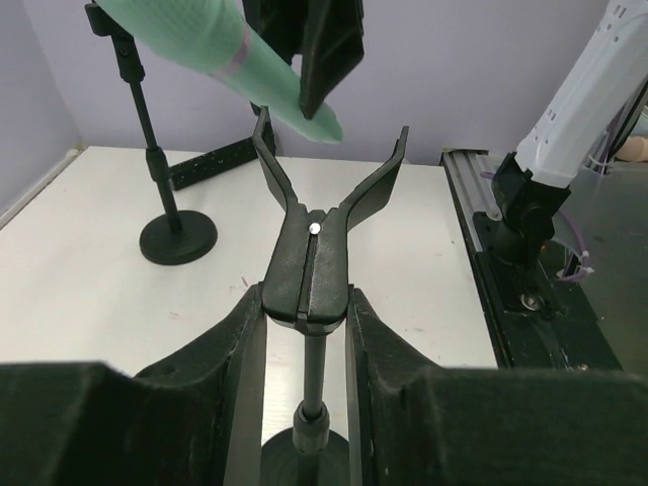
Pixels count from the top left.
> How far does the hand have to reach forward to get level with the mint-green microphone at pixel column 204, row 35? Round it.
11 centimeters
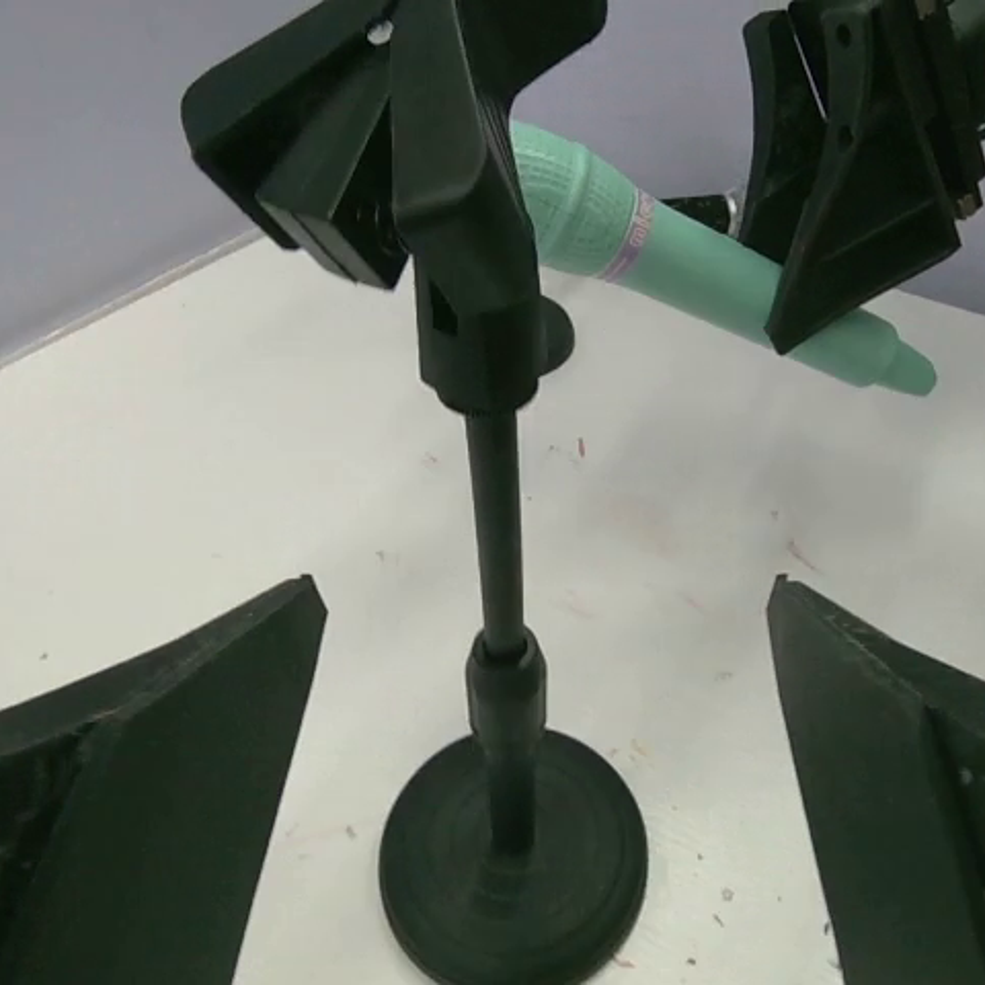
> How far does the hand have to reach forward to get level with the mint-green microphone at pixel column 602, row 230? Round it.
18 centimeters
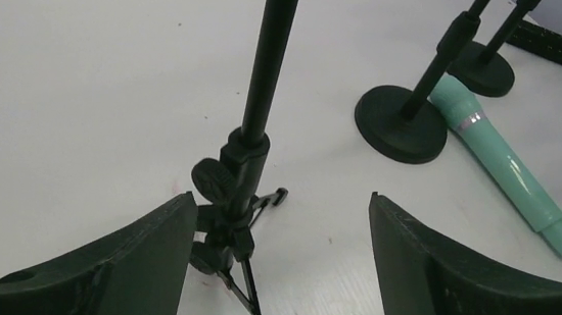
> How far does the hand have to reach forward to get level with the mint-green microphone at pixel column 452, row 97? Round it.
27 centimeters
